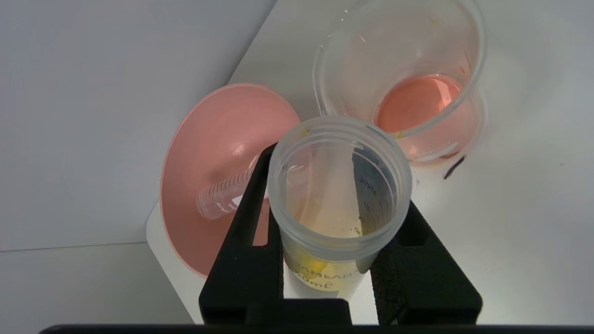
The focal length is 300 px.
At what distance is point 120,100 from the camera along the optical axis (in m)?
0.277

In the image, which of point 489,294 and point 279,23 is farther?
point 279,23

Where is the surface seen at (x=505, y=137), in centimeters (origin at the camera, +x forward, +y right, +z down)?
(20.4, 14.5, -1.9)

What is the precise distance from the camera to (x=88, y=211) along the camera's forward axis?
1.037 ft

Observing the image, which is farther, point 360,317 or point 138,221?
point 138,221

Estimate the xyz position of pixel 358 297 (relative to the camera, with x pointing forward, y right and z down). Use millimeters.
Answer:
(242, 53, 108)

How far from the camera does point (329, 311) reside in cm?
6.1

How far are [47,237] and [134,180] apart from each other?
96mm

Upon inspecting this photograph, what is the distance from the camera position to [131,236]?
1.231ft

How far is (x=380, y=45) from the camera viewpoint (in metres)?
0.190

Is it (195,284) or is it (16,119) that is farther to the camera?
(195,284)

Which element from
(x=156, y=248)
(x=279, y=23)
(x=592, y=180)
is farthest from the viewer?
(x=156, y=248)

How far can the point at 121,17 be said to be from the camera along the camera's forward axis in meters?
0.242

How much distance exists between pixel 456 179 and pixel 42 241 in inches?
15.13

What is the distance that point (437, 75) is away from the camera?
0.755 feet

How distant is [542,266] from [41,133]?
0.381 meters

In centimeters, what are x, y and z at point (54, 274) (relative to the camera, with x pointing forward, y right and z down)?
(32.4, -26.2, 12.0)

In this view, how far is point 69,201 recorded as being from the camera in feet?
0.967

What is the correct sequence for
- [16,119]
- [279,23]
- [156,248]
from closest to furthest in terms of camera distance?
[16,119] → [279,23] → [156,248]

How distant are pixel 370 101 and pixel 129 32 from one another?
21.1cm

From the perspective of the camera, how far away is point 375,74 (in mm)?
224

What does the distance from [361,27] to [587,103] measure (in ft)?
0.496

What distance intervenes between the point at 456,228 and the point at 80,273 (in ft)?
1.309
